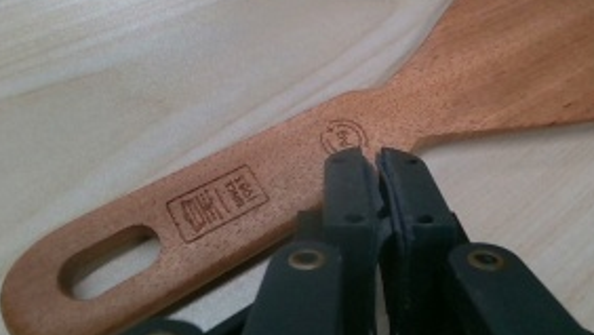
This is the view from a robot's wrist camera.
Q: How far into the scene is the handle at (215, 211), counting from the camera?
A: Approximately 10.0cm
Q: Looking at this picture, how long is the handle at (215, 211)?
A: Approximately 9.0cm
Q: How distant is the wooden spatula at (567, 43) from the handle at (215, 211)?
A: Approximately 12.0cm
Q: Please report the distance between the lens and the wooden spatula at (567, 43).
A: Approximately 14.4cm
